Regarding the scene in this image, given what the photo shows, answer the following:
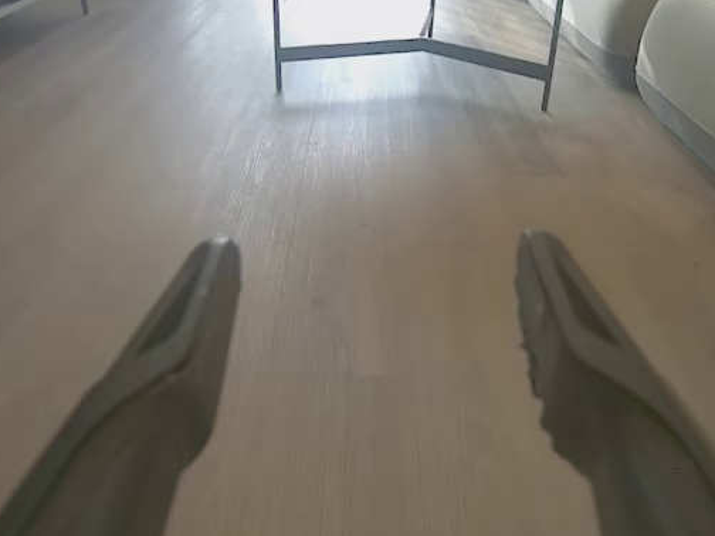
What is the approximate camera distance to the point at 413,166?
4.511 feet

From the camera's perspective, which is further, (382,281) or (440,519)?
(382,281)

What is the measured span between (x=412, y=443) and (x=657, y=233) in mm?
619

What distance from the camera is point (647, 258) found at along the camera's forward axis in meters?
1.09

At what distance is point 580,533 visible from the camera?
27.60 inches

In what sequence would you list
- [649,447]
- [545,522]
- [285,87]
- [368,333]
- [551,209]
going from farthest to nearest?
[285,87] → [551,209] → [368,333] → [545,522] → [649,447]

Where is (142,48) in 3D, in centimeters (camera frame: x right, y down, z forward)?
(-65.1, -66.3, 205.5)

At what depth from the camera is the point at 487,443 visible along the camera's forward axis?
2.623 feet

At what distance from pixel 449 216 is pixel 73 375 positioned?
2.087ft

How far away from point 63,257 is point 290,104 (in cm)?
72.7

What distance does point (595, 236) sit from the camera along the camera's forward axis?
3.758ft

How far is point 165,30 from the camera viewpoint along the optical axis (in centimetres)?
222.1

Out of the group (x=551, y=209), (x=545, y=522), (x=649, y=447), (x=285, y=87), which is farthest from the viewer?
(x=285, y=87)

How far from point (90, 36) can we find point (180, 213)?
1250 millimetres

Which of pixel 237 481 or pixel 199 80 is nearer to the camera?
pixel 237 481

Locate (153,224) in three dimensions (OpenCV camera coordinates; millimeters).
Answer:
(-345, -77, 1197)

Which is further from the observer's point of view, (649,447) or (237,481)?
(237,481)

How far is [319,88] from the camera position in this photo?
5.799 feet

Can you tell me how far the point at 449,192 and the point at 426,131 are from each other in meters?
0.29

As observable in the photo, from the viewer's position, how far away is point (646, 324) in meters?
0.95

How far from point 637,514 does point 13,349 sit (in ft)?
3.27

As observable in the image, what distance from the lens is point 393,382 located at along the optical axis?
0.88 meters

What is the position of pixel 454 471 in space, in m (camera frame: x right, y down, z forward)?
(0.103, 0.213, 0.769)
